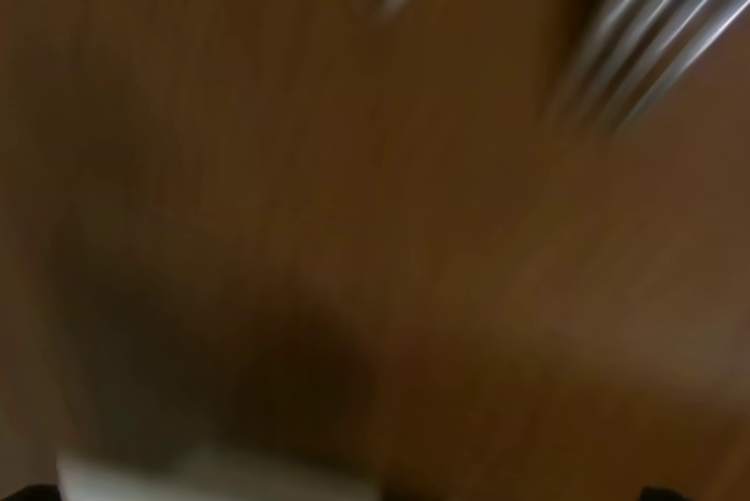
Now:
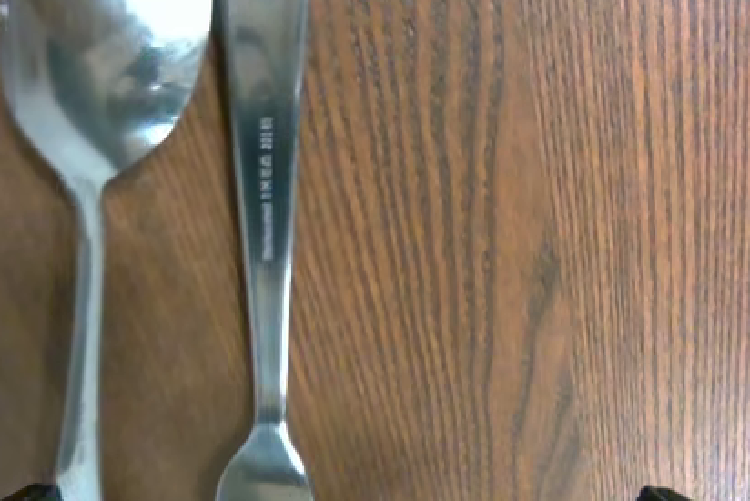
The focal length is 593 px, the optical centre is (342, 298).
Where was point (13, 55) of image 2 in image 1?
out of view
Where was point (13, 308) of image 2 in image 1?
out of view
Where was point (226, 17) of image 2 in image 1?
out of view
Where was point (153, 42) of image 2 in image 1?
out of view
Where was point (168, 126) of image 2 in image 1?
out of view
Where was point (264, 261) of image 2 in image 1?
out of view
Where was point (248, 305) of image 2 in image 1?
out of view
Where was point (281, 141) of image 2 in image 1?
out of view
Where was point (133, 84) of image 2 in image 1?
out of view
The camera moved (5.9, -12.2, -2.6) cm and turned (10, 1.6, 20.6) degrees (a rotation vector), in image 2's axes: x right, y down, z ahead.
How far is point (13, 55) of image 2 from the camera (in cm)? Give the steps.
In image 1: out of view, so can't triangulate
Depth by eye ~ 12.0 cm
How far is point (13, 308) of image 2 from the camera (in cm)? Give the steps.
In image 1: out of view, so can't triangulate
Depth by eye ~ 15.2 cm
